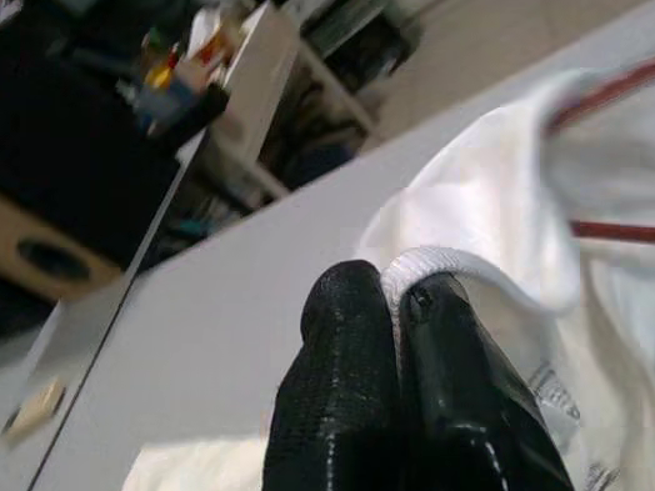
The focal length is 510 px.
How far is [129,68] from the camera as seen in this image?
1041mm

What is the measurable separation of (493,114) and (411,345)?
115mm

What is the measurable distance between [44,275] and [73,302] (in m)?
0.068

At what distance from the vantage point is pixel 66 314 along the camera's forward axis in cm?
86.2

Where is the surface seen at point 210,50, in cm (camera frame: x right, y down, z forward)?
(-27.3, -45.5, 119.0)

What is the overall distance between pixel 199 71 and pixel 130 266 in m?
0.507

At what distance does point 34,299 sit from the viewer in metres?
0.912

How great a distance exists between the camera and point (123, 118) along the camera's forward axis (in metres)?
0.881

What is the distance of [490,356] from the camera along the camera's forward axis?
0.064 metres

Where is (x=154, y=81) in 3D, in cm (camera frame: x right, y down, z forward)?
(-34.7, -32.8, 102.4)

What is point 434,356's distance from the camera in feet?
0.209

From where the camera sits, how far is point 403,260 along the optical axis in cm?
9.0

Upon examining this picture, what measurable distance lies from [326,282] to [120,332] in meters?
0.647

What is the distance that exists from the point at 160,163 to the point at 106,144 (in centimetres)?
9.0

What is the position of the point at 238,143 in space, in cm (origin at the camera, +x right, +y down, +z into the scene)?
(-18.2, -20.8, 103.7)

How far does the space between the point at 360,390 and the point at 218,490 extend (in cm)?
33.8

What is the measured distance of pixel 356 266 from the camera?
8.6 cm

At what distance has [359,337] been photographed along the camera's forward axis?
0.222ft
